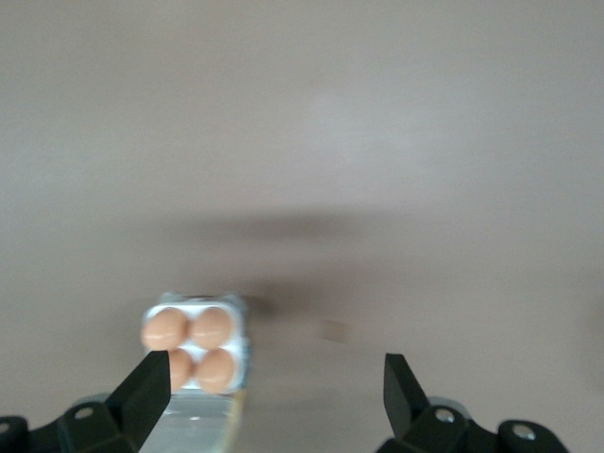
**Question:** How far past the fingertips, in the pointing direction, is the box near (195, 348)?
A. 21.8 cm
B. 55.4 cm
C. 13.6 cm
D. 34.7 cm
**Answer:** A.

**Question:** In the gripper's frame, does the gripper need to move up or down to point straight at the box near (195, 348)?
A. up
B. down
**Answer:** B.

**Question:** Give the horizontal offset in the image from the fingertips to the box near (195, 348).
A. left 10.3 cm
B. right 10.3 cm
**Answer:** A.

